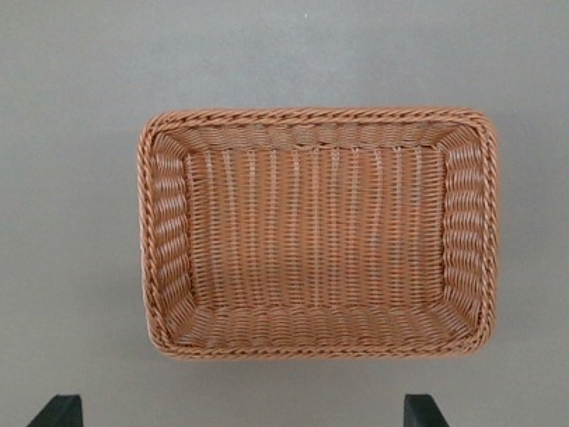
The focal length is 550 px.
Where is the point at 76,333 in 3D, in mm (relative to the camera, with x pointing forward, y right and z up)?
(600, -230, -133)

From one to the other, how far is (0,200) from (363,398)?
17.83 inches

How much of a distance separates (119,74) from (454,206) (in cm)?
37.7

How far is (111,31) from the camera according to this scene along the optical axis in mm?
561

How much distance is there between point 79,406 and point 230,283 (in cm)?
42.6

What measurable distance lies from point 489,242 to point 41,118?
476 millimetres

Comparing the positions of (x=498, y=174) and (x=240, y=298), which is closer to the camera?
(x=498, y=174)

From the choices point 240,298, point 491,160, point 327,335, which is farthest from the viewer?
point 240,298

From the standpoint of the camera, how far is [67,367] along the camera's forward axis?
23.79 inches

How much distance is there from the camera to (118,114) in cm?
57.2

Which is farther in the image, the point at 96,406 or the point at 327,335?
the point at 96,406

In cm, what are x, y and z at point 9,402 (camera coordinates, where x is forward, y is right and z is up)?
(60.9, -31.0, -21.3)

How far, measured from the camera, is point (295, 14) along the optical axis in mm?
560

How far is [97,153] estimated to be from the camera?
57.6 centimetres

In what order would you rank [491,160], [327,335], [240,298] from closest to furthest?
[491,160] → [327,335] → [240,298]

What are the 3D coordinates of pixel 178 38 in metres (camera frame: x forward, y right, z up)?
(0.563, -0.111, 0.184)

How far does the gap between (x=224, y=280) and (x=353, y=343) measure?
0.499ft

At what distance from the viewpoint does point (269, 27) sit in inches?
22.11

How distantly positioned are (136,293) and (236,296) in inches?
4.31

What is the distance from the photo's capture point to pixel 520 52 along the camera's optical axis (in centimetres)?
56.5

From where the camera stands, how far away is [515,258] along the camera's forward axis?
59.0 centimetres

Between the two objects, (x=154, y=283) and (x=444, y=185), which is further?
(x=444, y=185)

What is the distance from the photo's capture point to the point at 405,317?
0.577 metres
